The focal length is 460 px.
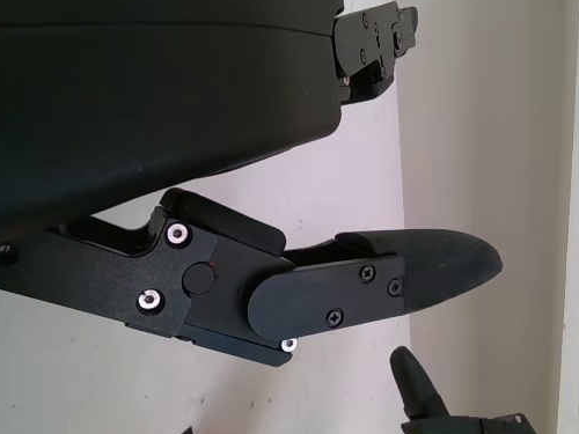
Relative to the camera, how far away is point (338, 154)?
360 mm

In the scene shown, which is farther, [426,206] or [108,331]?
[426,206]

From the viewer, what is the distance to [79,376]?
0.170m

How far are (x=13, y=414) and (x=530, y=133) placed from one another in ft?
1.427

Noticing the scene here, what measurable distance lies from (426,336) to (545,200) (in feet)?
0.699

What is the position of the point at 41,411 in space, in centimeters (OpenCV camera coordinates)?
(-8.6, 6.8, 15.7)

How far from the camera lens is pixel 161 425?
0.679ft

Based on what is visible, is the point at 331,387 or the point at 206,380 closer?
the point at 206,380

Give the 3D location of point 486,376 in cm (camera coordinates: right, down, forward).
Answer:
(22.8, 18.5, 51.2)

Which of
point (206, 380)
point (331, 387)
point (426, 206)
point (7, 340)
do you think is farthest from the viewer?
point (426, 206)

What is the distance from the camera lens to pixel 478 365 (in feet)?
1.682

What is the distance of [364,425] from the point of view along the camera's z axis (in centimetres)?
42.8

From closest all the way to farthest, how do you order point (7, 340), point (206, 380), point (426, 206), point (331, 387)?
1. point (7, 340)
2. point (206, 380)
3. point (331, 387)
4. point (426, 206)

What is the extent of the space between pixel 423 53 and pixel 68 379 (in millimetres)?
404

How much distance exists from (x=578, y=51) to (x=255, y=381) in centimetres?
35.9

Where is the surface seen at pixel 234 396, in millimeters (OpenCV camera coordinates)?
(-31, 102, 256)

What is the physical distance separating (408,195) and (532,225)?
0.407ft

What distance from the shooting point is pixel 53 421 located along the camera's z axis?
0.526 feet

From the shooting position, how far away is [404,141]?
466 millimetres

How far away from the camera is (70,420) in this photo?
6.55 inches

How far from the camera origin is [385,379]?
484mm

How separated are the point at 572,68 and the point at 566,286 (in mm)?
198

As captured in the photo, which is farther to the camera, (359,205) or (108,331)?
(359,205)
